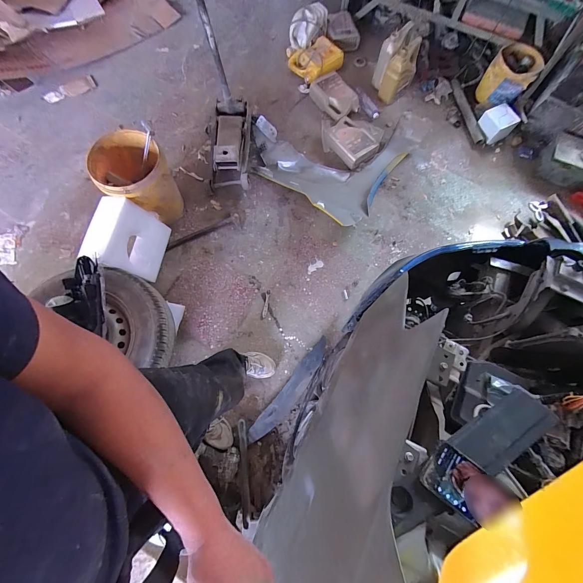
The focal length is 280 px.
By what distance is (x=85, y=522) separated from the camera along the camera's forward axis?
0.837 ft

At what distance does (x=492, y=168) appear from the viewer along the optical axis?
1.743m

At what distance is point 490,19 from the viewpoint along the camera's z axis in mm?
1750

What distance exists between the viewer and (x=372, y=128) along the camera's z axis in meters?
1.852

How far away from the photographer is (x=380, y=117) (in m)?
1.811

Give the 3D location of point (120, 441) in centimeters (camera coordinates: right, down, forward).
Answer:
(-18.6, 16.4, 30.7)

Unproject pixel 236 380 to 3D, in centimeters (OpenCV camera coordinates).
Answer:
(-16.1, 26.0, 82.7)

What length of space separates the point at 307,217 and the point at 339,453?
1.165 metres

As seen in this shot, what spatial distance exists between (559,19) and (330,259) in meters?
1.929

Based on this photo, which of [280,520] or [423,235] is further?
[423,235]

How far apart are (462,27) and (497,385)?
96.22 inches

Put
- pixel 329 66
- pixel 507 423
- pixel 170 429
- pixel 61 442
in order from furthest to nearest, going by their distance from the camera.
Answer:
pixel 329 66
pixel 507 423
pixel 170 429
pixel 61 442

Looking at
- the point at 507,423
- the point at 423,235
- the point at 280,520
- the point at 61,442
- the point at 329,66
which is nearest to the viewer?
the point at 61,442

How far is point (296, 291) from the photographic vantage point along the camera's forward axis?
4.751ft

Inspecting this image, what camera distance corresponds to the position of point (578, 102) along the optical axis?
1.556 metres

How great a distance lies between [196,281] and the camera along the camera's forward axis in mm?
1440

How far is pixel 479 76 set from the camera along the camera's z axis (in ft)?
6.139

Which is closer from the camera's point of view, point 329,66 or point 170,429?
point 170,429

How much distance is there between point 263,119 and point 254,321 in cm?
117.6

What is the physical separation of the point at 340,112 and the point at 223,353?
164.0cm

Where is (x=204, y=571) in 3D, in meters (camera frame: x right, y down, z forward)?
(-0.097, 0.311, 0.313)

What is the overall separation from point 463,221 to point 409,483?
156.1cm

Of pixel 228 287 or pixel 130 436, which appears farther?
pixel 228 287
